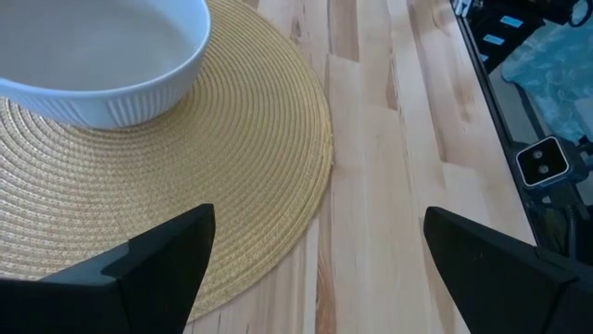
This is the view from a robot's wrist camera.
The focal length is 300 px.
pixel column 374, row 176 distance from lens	28.3 cm
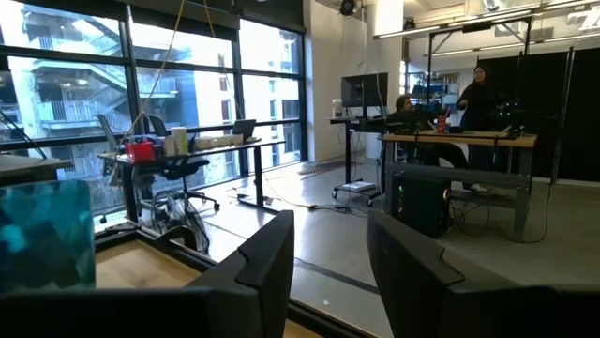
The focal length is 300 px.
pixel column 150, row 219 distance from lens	274.4 cm
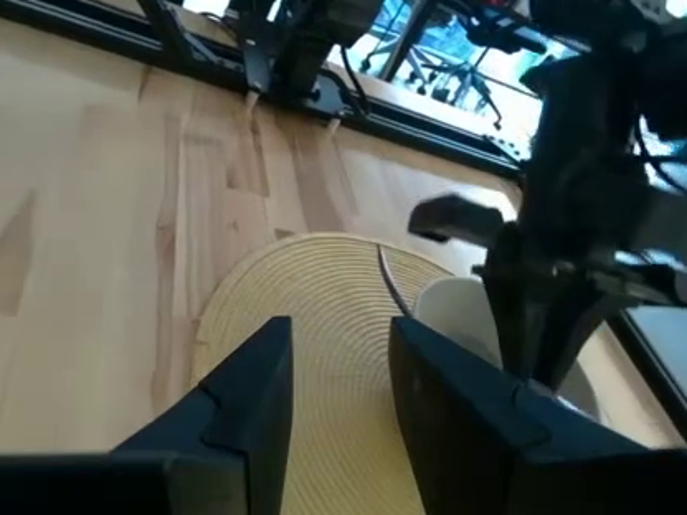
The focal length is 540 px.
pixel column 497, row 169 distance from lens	78.6 cm
